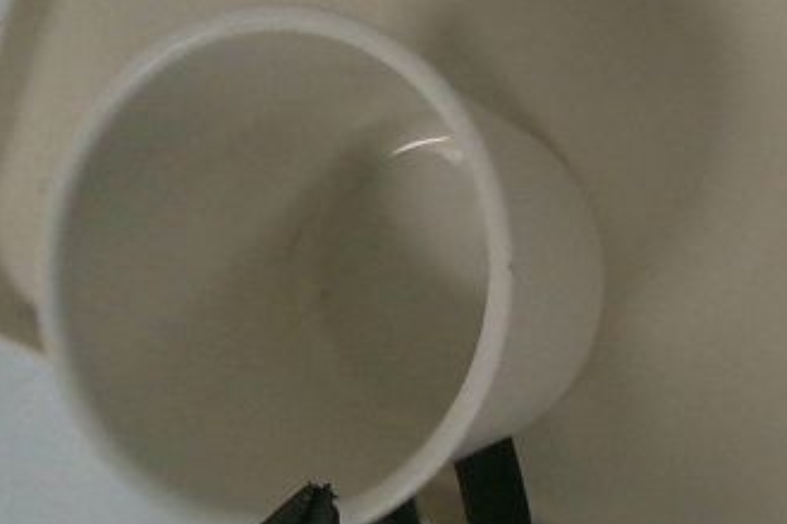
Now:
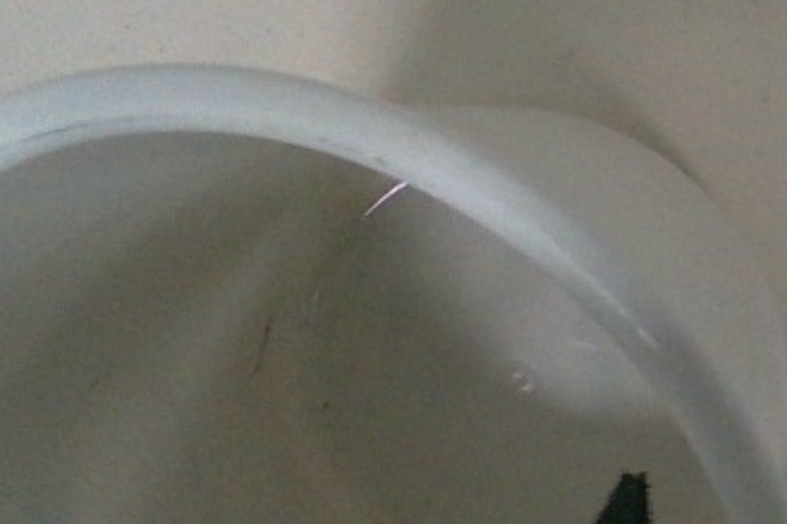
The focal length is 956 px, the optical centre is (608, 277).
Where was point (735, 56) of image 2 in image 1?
[614, 94]
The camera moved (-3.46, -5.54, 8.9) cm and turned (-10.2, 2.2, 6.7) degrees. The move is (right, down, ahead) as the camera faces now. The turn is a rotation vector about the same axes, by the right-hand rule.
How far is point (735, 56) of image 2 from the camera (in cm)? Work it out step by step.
Same point in image 1: (614, 94)
Lens distortion: small
Corrected for the turn = (614, 94) rotated by (10.2, -2.2, -6.7) degrees = (544, -88)
Disparity in x = 544 - 735 = -191 px
Pixels from centre = 544 - 608 = -64 px
Depth = (focal length × move right - pixels from centre × move ahead) / disparity = (956 × (-3.46) - (-64) × 8.9) / (-191) = (-3307.76 - (-569.6)) / (-191) = -2738.16 / (-191) = 14.3 cm
